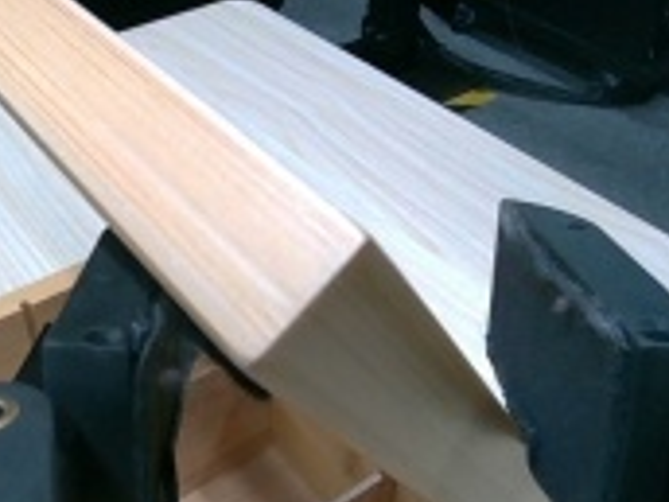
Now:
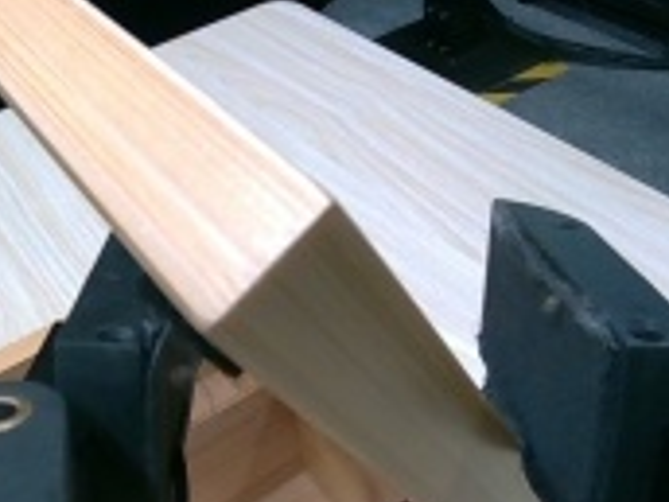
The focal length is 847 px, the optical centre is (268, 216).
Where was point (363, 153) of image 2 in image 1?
[325, 148]
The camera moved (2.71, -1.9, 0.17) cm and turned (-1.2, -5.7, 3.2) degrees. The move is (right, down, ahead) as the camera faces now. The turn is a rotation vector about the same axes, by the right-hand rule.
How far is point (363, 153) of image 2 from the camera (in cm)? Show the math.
In image 1: (325, 148)
Lens distortion: small
Corrected for the turn = (325, 148) rotated by (1.2, 5.7, -3.2) degrees = (406, 124)
Parallax in x = 406 - 363 = 43 px
Pixels from centre = 406 - 268 = 138 px
Depth = (focal length * move right - pixels from centre * move ahead) / parallax = (847 * 2.71 - 138 * 0.17) / 43 = (2295.37 - 23.46) / 43 = 2271.91 / 43 = 52.8 cm
